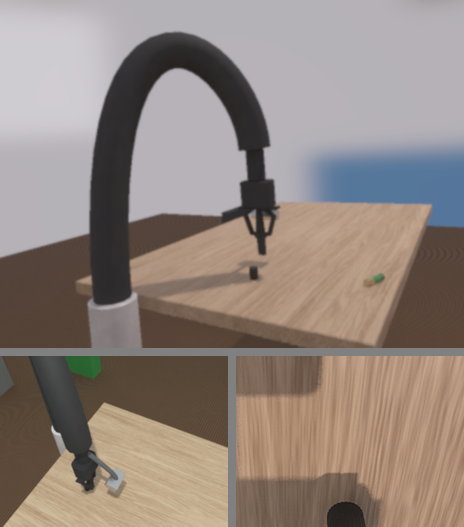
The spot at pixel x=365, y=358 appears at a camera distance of 107 mm.
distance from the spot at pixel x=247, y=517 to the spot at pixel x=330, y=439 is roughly 64 mm
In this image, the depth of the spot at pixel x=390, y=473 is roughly 135 mm.
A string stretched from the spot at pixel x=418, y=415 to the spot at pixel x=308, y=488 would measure 64 mm.
